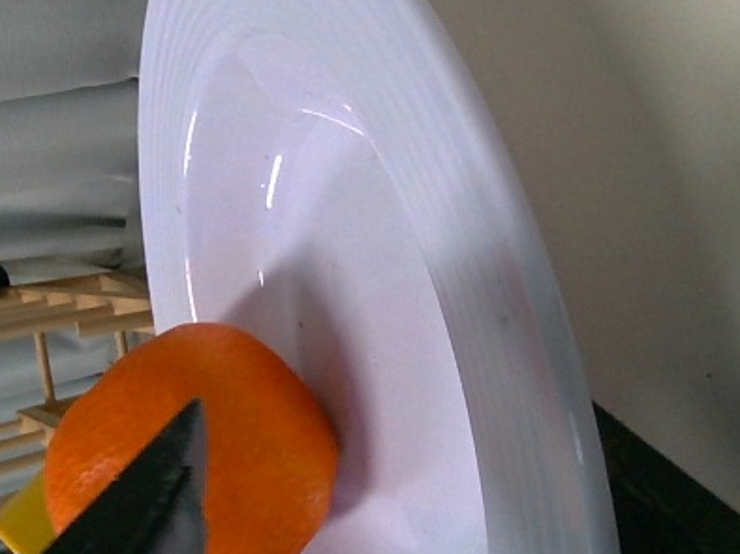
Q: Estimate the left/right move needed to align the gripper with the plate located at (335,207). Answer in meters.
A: 0.003m to the left.
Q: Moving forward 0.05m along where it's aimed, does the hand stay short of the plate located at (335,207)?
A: Yes.
